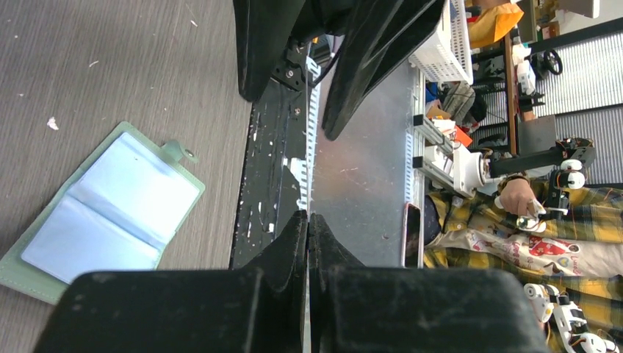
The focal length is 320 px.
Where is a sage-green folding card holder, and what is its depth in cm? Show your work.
Pixel: (104, 228)
Opposite edges: (46, 301), (178, 143)
Size in the image = √((178 - 46)² + (301 - 143)²) = 206 px
Real size ≈ 17.3 cm
Distance from the camera = focal length × real size / size in the image = 320 × 17.3 / 206 = 26.9 cm
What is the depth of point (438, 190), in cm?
102.1
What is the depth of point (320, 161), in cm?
52.3
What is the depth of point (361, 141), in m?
0.629
